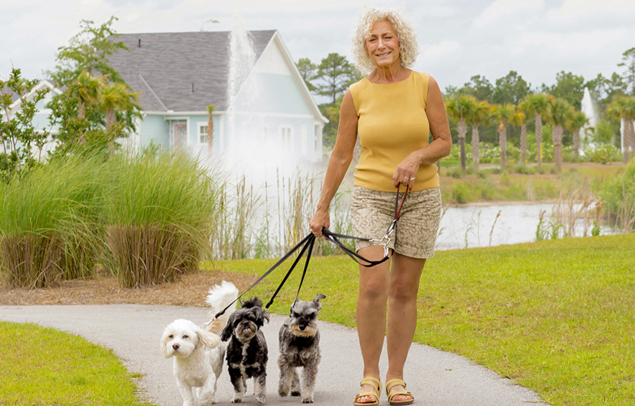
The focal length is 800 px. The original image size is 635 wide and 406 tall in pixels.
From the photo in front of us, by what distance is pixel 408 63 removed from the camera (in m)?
4.93

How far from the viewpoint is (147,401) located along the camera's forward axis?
530 centimetres

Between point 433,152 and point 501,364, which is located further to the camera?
point 501,364

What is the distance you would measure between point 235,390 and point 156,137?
24.3 feet

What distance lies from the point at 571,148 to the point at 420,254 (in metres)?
74.8

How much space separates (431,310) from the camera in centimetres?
873

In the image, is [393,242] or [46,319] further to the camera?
[46,319]

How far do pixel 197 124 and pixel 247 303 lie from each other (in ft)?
99.7

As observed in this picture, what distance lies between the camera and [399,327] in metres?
4.93

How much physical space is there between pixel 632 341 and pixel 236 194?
8676mm

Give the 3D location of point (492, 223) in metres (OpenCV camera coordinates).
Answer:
(5.73, 0.68, 26.26)

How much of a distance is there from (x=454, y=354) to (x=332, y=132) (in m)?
51.5

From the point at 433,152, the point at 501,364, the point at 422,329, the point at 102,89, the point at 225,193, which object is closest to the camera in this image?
the point at 433,152

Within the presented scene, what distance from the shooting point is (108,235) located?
10.4 m

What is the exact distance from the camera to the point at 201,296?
9760mm

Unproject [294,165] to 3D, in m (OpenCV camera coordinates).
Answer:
(-0.97, -1.63, 34.27)

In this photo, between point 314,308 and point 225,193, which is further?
point 225,193

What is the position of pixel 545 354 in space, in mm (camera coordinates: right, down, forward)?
(1836, 1220, 6461)

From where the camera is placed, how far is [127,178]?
10.4m

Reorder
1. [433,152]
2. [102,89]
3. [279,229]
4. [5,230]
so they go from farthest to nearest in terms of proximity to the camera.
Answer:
[102,89] → [279,229] → [5,230] → [433,152]

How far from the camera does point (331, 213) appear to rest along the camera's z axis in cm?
1635

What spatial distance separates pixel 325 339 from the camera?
747 centimetres

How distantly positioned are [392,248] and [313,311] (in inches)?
24.2
